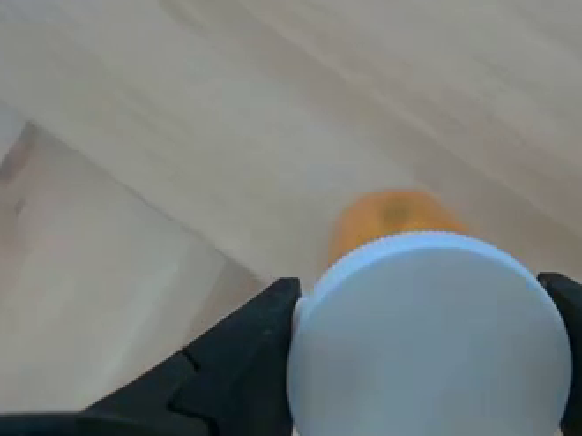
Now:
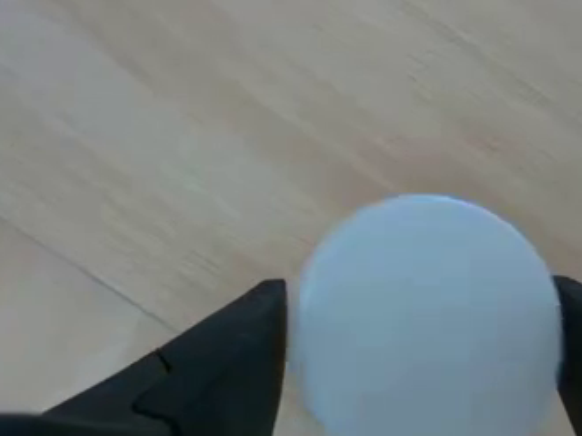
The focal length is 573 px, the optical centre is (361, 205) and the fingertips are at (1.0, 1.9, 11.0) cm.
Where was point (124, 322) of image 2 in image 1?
[177, 247]
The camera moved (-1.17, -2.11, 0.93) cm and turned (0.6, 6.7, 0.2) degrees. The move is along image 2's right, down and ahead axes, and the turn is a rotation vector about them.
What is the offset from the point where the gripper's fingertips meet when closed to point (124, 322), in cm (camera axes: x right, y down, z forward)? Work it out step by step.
In image 1: (177, 247)
Lens distortion: small
Without the rotation = (177, 247) rotated by (-0.6, -6.7, -0.2) degrees = (100, 256)
Disparity in y = 256 − 322 = -66 px
Pixels from centre = 256 − 205 = 51 px
Depth = (focal length × move down − pixels from centre × move ahead) / disparity = (573 × (-2.11) − 51 × 0.93) / (-66) = (-1209.03 − 47.43) / (-66) = -1256.46 / (-66) = 19.0 cm
Right of the camera = (x − centre x) × depth / focal length = (124 − 361) × 19.0 / 573 = -7.9 cm
Down from the camera = (y − centre y) × depth / focal length = (322 − 205) × 19.0 / 573 = 3.9 cm
From the fingertips = (right, down, depth) − fingertips = (-7.9, 3.9, 19.0) − (1.0, 1.9, 11.0) = (-8.9, 2.0, 8.0) cm
Between the fingers? no
